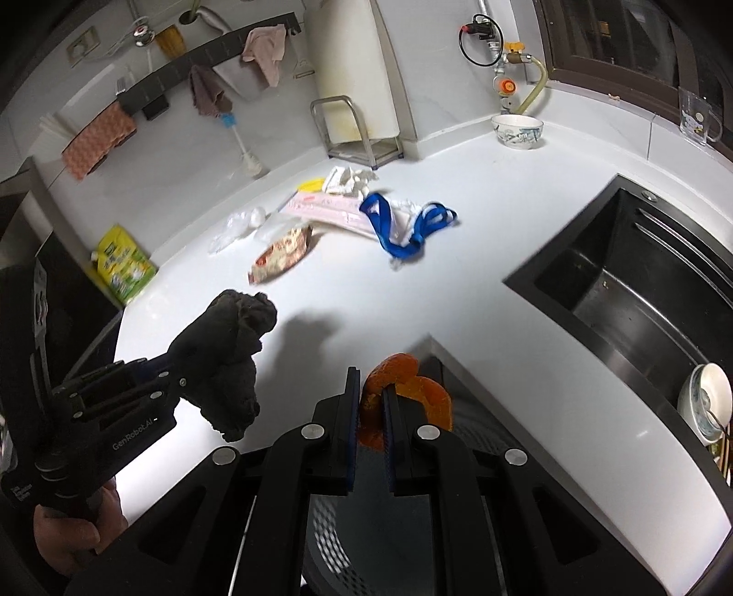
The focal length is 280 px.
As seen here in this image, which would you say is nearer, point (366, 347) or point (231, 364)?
point (231, 364)

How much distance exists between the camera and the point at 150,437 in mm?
90

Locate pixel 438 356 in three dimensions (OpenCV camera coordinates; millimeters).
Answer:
(61, 39, 238)

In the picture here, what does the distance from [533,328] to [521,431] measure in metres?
0.10

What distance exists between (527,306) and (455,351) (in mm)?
87

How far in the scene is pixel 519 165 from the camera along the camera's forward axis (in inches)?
16.29

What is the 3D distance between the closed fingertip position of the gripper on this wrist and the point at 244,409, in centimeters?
10.2

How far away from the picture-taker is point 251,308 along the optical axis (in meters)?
0.20

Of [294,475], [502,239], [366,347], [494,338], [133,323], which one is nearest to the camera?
[294,475]

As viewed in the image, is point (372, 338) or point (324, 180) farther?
point (324, 180)

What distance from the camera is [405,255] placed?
306 mm

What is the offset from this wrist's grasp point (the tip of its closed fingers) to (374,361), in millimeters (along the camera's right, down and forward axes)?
(4, 7, 123)

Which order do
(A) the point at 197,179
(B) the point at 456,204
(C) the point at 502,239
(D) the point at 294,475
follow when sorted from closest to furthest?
(D) the point at 294,475 < (C) the point at 502,239 < (B) the point at 456,204 < (A) the point at 197,179

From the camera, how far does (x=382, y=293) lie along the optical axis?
0.30m

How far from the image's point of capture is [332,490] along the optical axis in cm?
6.1

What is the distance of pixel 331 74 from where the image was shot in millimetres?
434

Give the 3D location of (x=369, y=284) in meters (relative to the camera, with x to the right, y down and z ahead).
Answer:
(0.001, -0.032, 0.317)

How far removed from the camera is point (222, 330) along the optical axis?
0.578ft

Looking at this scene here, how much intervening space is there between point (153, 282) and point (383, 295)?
58.5 cm

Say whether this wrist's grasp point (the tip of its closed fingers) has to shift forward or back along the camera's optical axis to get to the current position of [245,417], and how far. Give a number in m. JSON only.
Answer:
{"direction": "forward", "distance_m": 0.045}

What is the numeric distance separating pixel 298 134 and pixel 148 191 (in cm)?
39.9

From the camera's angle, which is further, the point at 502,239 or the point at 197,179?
the point at 197,179

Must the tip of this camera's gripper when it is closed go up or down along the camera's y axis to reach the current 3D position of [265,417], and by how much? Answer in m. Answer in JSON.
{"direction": "down", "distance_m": 0.064}

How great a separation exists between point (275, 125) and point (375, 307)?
0.56 metres

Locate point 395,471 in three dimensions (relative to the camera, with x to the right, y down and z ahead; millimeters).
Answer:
(7, 40, 63)

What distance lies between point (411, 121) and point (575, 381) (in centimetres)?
52.4

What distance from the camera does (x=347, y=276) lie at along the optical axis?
0.34m
